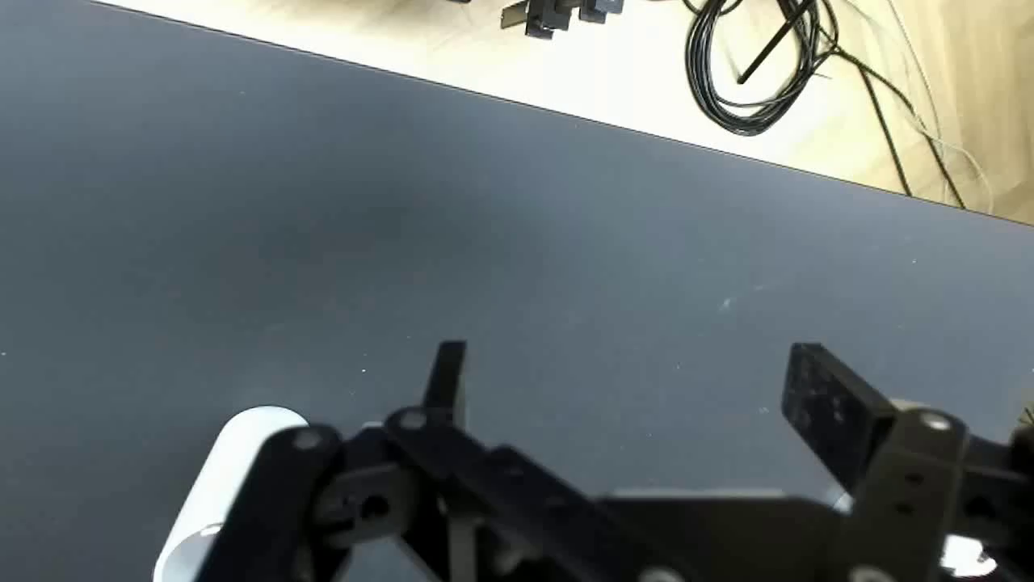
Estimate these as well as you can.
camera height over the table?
about 418 mm
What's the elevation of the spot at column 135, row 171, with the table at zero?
about 0 mm
